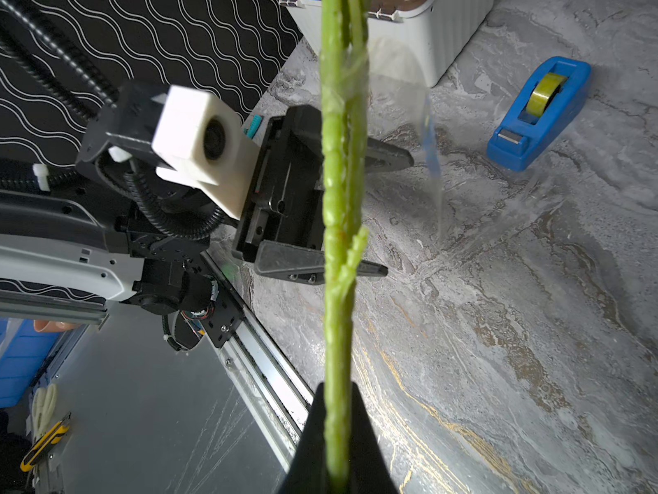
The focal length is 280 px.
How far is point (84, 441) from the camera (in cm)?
55.9
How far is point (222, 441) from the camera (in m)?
0.419
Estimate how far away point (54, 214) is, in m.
0.253
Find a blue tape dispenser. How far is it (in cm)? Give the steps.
Position in the image: (552, 96)
Endpoints: (517, 97), (564, 127)
Apparent size = sqrt((564 - 517)^2 + (127 - 97)^2) = 56 px
Actual size: about 6.6 cm
Distance = focal length * actual size / apparent size = 280 * 6.6 / 56 = 33.0 cm
